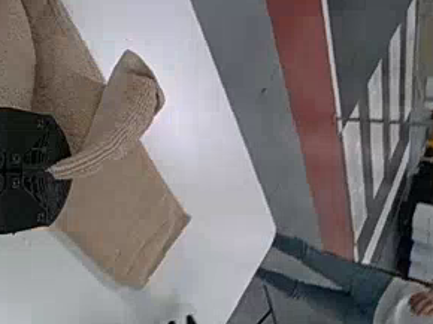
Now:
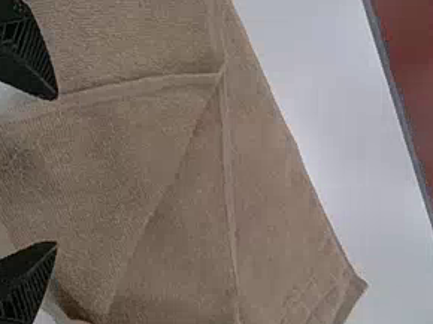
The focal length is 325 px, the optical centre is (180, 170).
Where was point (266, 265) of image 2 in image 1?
[104, 212]
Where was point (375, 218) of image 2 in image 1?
[203, 168]
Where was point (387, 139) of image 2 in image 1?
[212, 106]
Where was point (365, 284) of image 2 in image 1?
[189, 218]
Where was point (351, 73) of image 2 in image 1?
[177, 55]
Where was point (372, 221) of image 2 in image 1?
[200, 170]
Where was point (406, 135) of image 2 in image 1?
[282, 80]
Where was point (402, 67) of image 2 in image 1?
[280, 17]
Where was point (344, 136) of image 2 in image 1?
[172, 107]
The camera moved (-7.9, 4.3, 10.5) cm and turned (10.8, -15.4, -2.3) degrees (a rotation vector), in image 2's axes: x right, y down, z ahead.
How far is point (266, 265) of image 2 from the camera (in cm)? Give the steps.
Match in image 1: (104, 212)
Lens distortion: small
Without the rotation = (104, 212) rotated by (-10.8, 15.4, 2.3) degrees = (189, 273)
Shift in x = 189 − 266 = -77 px
Pixels from centre = 189 − 180 = 9 px
Depth = (focal length × move right − pixels from centre × move ahead) ÷ shift = (325 × (-7.9) − 9 × 10.5) ÷ (-77) = (-2567.5 − 94.5) ÷ (-77) = -2662 ÷ (-77) = 34.6 cm
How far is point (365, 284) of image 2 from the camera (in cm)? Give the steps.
Match in image 1: (189, 218)
Lens distortion: small
Without the rotation = (189, 218) rotated by (-10.8, 15.4, 2.3) degrees = (279, 290)
Shift in x = 279 − 365 = -86 px
Pixels from centre = 279 − 180 = 99 px
Depth = (focal length × move right − pixels from centre × move ahead) ÷ shift = (325 × (-7.9) − 99 × 10.5) ÷ (-86) = (-2567.5 − 1039.5) ÷ (-86) = -3607 ÷ (-86) = 41.9 cm
